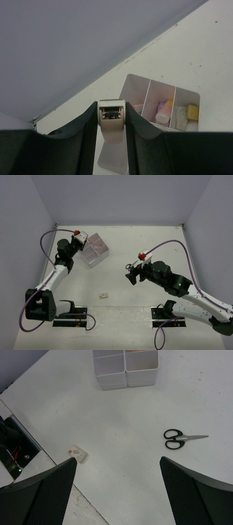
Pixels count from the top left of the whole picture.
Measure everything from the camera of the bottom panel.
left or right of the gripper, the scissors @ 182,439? Right
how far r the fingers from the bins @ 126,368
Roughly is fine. 338 mm
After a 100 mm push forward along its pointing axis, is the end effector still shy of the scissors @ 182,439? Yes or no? Yes
